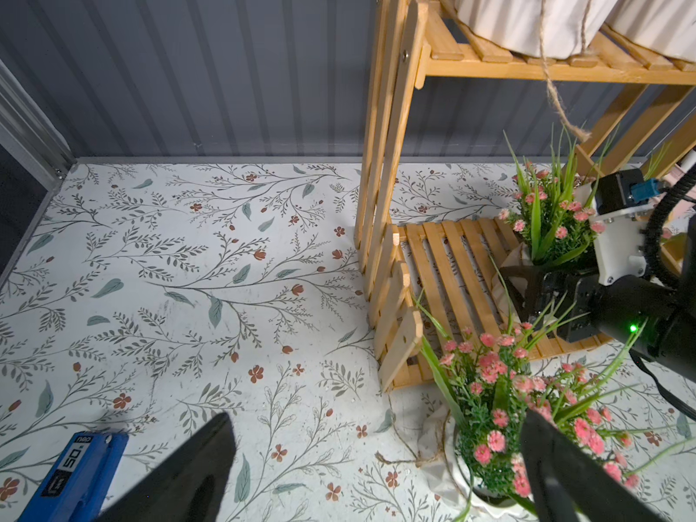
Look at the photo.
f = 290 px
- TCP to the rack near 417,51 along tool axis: 0.13 meters
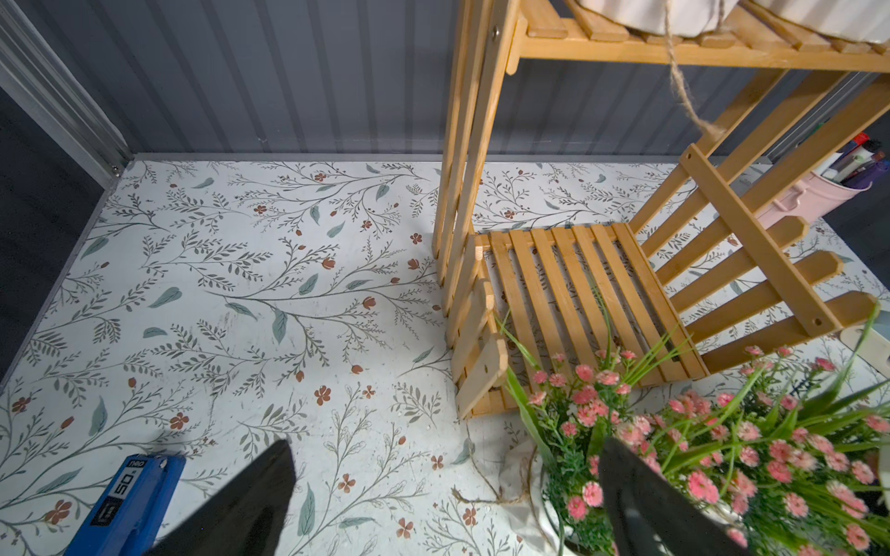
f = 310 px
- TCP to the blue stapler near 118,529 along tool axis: 0.06 meters
